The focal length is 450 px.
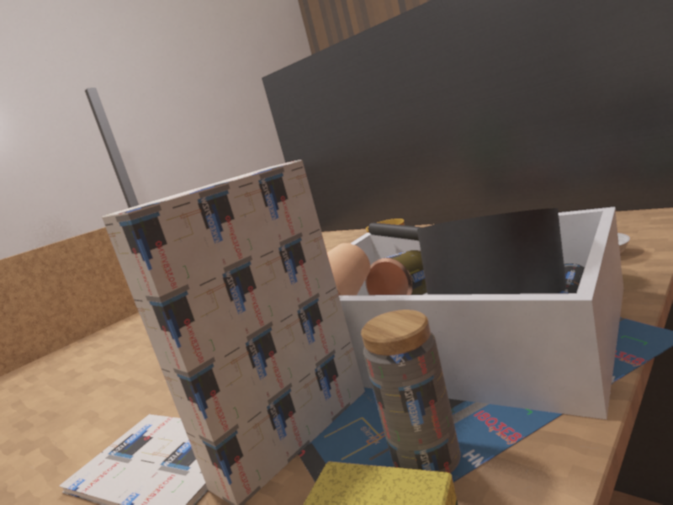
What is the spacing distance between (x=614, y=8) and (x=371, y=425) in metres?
0.90

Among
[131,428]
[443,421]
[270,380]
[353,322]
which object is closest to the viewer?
[443,421]

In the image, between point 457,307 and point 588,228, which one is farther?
point 588,228

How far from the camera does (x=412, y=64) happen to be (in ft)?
3.85

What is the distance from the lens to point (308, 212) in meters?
0.50

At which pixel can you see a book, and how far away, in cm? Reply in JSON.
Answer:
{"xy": [142, 468], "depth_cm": 51.4}

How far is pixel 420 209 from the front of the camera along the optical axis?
1314mm

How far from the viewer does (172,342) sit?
15.31 inches

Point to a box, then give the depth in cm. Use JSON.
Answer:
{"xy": [241, 320], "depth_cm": 43.2}

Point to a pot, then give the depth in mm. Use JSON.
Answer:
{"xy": [489, 253], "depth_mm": 497}

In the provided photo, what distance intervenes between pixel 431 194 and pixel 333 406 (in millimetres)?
867

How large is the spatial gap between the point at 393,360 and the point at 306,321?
0.15 metres

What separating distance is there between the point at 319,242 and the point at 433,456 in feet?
0.80

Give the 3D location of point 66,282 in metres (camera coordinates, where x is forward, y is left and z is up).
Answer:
(1.081, 0.642, -0.071)

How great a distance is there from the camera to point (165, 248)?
0.38 meters

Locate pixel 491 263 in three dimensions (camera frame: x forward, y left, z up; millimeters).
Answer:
(497, -170, -12)

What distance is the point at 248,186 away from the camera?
441 millimetres

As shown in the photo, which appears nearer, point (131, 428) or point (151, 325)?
point (151, 325)

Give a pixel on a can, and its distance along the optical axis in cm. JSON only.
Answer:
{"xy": [397, 275], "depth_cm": 63.6}

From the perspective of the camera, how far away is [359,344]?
1.813 feet

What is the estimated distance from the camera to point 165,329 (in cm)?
38.9
